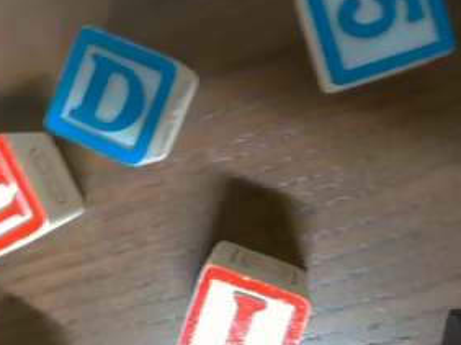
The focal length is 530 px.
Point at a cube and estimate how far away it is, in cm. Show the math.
Location: (249, 304)
Opposite edges: (192, 299), (301, 339)
Apparent size = sqrt((301 - 192)**2 + (339 - 299)**2) = 116 px
Physical size ~ 3.0 cm
Depth = focal length * physical size / apparent size = 530 * 3.0 / 116 = 13.7 cm
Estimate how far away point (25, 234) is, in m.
0.15
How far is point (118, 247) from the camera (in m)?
0.18
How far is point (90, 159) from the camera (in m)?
0.18
